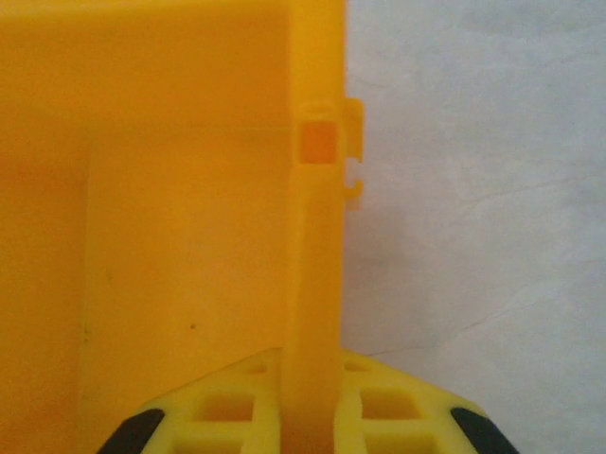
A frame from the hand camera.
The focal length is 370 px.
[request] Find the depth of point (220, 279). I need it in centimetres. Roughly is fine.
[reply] 14 centimetres.
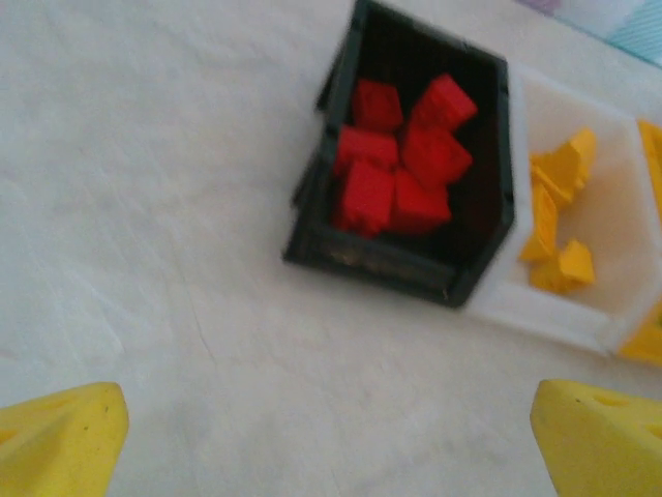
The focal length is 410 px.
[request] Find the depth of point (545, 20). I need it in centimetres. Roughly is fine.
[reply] 49 centimetres.
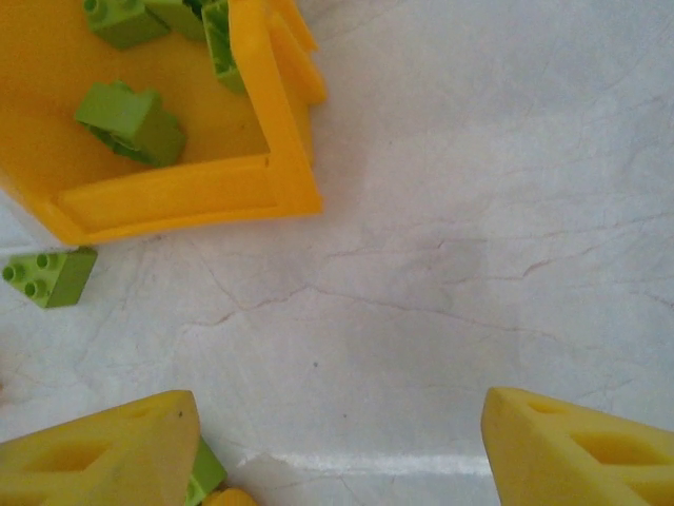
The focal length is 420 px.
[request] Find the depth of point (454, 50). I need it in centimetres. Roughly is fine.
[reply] 17 centimetres.
